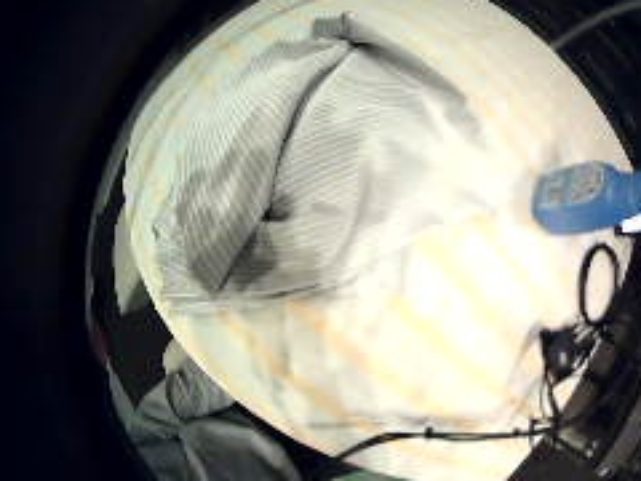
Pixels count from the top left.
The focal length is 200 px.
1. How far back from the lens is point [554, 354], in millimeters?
108
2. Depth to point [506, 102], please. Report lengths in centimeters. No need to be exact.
20
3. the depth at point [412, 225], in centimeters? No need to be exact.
19
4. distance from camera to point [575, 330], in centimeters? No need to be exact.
10
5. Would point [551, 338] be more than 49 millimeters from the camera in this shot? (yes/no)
Yes.
